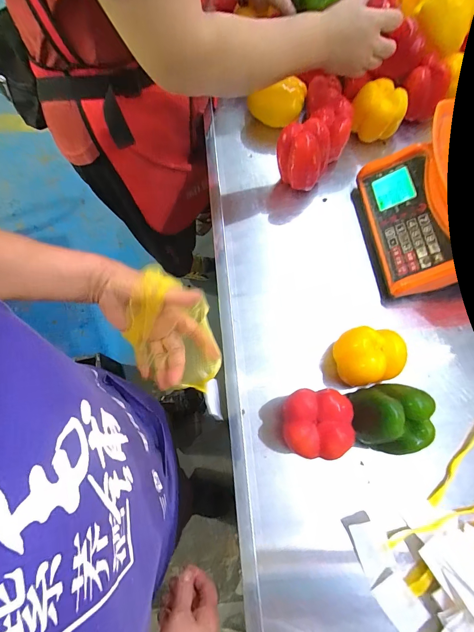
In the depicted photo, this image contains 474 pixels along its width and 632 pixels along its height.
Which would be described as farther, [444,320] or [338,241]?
[338,241]

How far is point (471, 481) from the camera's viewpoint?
41.5cm

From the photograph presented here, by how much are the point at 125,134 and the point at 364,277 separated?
58.0 cm

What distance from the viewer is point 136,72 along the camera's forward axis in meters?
0.454

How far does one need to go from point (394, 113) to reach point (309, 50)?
8.93 inches

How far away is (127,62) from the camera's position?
43.3 centimetres

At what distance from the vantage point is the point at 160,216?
0.714m

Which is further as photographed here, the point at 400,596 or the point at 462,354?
the point at 462,354

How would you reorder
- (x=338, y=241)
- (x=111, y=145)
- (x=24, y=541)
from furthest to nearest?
1. (x=338, y=241)
2. (x=111, y=145)
3. (x=24, y=541)

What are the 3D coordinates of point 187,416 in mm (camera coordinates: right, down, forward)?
(-193, 395, 1224)

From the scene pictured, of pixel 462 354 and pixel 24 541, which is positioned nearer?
pixel 24 541

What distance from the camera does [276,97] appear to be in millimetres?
570

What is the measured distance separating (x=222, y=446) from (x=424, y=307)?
94.6 cm

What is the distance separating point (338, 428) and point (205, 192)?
60.1 centimetres

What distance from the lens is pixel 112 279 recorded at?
14.27 inches

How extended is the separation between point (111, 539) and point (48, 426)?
0.261 feet

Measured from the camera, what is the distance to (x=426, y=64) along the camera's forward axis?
55.9 cm

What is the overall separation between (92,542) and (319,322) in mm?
678

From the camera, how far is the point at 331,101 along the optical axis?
0.523 m

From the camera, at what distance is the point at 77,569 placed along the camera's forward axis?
6.15 inches

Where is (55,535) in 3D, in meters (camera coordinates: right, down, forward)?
(-0.088, 0.107, 0.151)

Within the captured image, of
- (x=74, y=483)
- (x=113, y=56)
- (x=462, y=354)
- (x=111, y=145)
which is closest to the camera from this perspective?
(x=74, y=483)

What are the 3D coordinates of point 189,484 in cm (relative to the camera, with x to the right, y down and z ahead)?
(-17.2, 60.7, 112.3)
